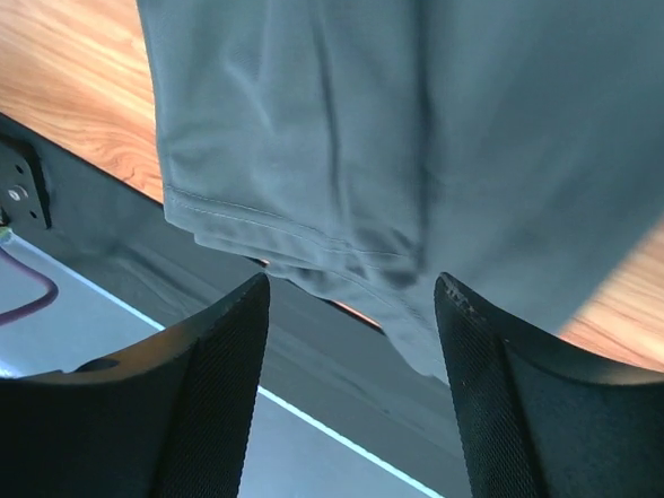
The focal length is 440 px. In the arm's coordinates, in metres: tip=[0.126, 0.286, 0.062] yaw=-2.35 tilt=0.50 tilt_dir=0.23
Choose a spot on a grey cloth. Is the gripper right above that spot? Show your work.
Grey cloth: at (379, 122)
Going straight down, the gripper lands at: (395, 223)
Gap right in the picture ≈ -0.010 m
Gap up in the picture ≈ 0.039 m
Picture right, in the arm's axes = (cos(yaw), sin(yaw)) = (cos(-2.35), sin(-2.35)) = (-0.703, -0.711)
Picture up, in the arm's axes = (-sin(yaw), cos(yaw)) = (0.711, -0.703)
Move = gap right · picture right + gap up · picture up = -0.010 · (-0.703, -0.711) + 0.039 · (0.711, -0.703) = (0.035, -0.020) m
Goal = tip + move = (0.126, 0.286) + (0.035, -0.020) = (0.161, 0.266) m
Distance to move = √(0.035² + (-0.020)²) = 0.040 m
Lined up (within 0.02 m)? 0.040 ≥ 0.02, so no
